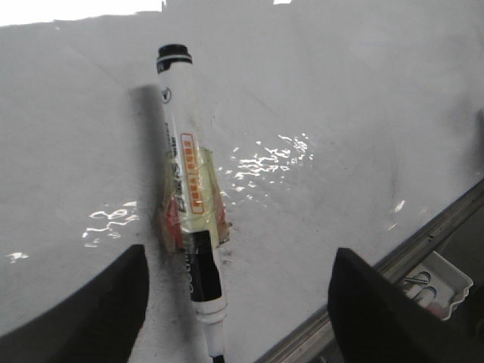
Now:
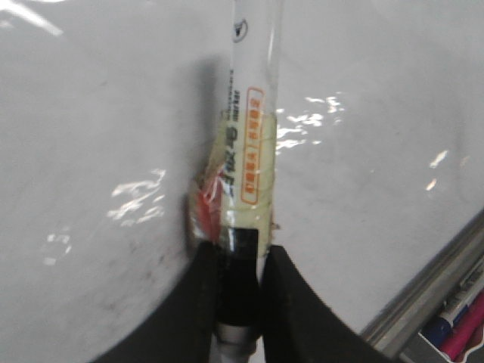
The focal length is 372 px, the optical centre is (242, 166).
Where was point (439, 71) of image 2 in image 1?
[379, 125]
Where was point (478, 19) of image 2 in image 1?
[413, 88]
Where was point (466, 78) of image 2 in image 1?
[401, 132]
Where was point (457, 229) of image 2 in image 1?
[391, 247]
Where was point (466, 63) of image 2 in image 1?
[402, 120]
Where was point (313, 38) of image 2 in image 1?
[286, 94]
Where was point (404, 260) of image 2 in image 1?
hidden
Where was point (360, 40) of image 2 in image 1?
[320, 98]
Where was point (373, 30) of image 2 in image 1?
[330, 91]
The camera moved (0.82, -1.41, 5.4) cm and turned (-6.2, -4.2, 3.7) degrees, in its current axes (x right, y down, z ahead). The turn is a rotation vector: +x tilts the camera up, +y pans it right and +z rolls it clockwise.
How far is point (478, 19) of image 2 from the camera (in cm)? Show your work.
In image 1: (413, 88)
Lens distortion: small
Corrected for the turn = (413, 88) rotated by (6.2, 4.2, -3.7) degrees = (446, 28)
Disparity in x = 446 - 478 = -32 px
Pixels from centre = 446 - 242 = 204 px
Depth = (focal length * move right - pixels from centre * move ahead) / disparity = (372 * 0.82 - 204 * 5.4) / (-32) = (305.04 - 1101.6) / (-32) = -796.56 / (-32) = 24.9 cm
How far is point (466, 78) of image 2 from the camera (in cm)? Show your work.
In image 1: (401, 132)
Lens distortion: small
Corrected for the turn = (401, 132) rotated by (6.2, 4.2, -3.7) degrees = (434, 77)
Disparity in x = 434 - 466 = -32 px
Pixels from centre = 434 - 242 = 192 px
Depth = (focal length * move right - pixels from centre * move ahead) / disparity = (372 * 0.82 - 192 * 5.4) / (-32) = (305.04 - 1036.8) / (-32) = -731.76 / (-32) = 22.9 cm
